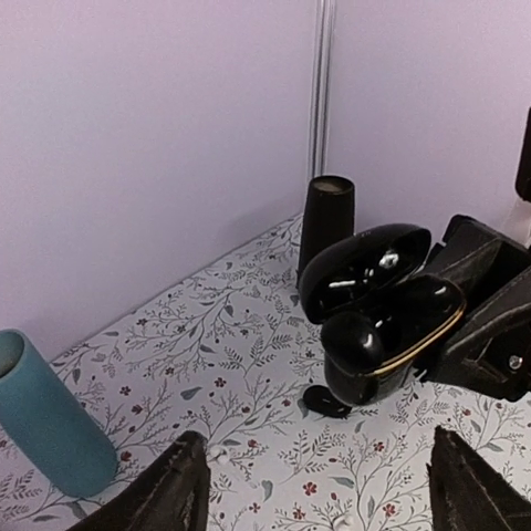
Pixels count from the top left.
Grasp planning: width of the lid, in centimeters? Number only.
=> 2.0
